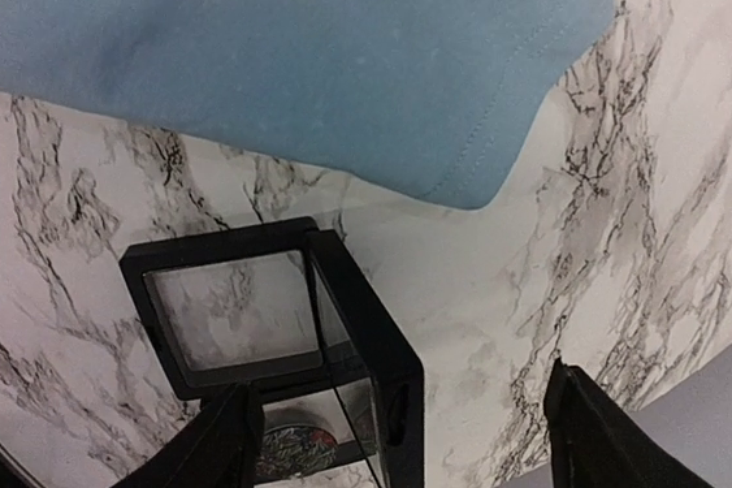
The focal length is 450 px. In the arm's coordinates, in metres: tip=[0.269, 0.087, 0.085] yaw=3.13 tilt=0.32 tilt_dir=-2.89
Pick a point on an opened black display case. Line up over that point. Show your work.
Opened black display case: pixel (364, 341)
Where the gripper would land: (396, 407)
Error right in the image ≈ -0.005 m
Error up in the image ≈ 0.016 m
Image right, in the arm's axes = (cos(yaw), sin(yaw)) = (cos(3.13), sin(3.13)) = (-1.000, 0.012)
Image up, in the arm's axes = (-sin(yaw), cos(yaw)) = (-0.012, -1.000)
Move = error right × image right + error up × image up = -0.005 × (-1.000, 0.012) + 0.016 × (-0.012, -1.000) = (0.005, -0.016) m
Goal = tip + move = (0.269, 0.087) + (0.005, -0.016) = (0.274, 0.071) m
Distance to move = √(0.005² + (-0.016)²) = 0.017 m
Lined up before the move (within 0.02 m)? 0.017 < 0.02, so yes
